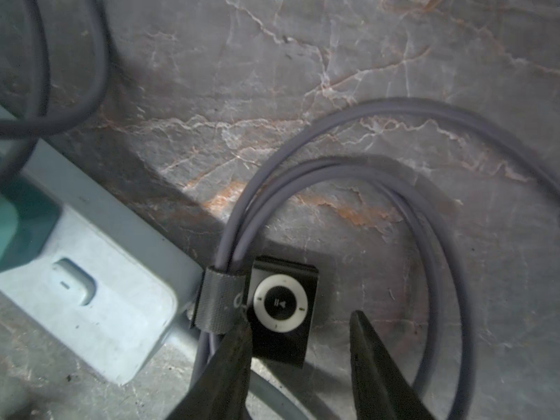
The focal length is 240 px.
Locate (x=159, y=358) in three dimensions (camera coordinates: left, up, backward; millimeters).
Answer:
(59, -69, -124)

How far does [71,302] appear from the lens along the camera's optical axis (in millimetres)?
94

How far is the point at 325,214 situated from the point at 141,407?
0.430 ft

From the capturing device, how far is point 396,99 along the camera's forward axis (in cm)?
9.5

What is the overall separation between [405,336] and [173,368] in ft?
0.369

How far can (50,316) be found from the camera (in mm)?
98

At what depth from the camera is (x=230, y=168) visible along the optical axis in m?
0.110

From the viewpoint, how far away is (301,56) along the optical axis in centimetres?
10.0

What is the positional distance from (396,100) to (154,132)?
11.0 cm

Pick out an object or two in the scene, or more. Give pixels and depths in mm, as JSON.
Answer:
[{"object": "player", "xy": [282, 309], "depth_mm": 99}]

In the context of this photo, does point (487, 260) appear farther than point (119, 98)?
No

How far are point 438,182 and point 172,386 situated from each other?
155mm

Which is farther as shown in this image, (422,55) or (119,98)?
(119,98)

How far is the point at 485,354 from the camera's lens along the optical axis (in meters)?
0.098

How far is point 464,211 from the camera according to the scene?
9.5 centimetres

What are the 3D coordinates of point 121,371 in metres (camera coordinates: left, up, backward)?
(0.060, -0.057, -0.096)

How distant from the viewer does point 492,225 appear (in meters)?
0.093
